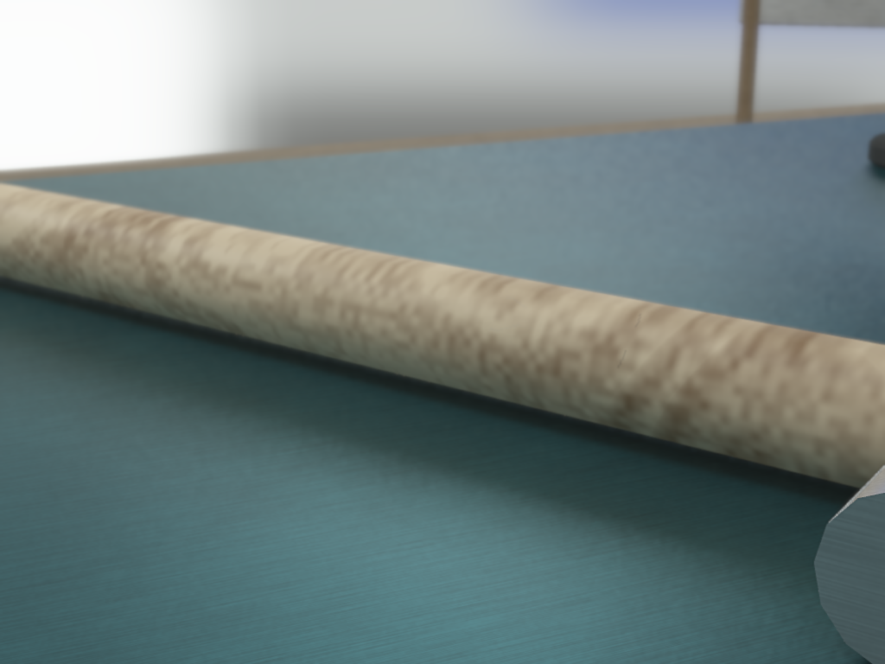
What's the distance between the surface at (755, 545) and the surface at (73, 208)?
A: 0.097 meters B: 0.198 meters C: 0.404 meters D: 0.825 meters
B
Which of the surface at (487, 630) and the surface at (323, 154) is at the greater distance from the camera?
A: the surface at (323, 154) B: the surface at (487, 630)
A
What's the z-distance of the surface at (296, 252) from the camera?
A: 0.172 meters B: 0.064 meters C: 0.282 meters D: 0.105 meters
C
